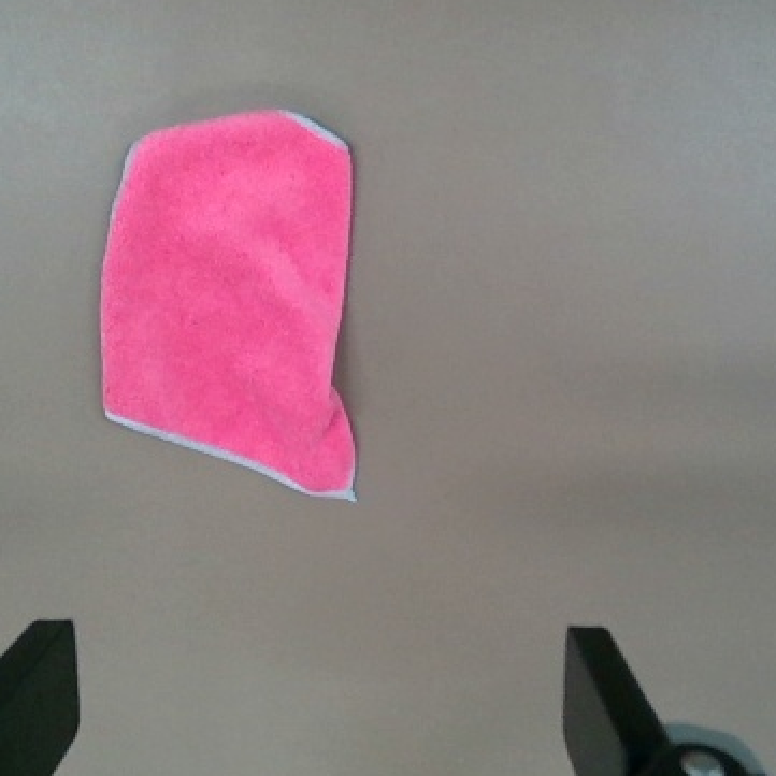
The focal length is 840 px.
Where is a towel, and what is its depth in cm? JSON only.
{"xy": [228, 246], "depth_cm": 55.5}
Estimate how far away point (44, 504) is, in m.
0.589
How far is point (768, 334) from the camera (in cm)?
57.7
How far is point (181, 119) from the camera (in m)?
0.546
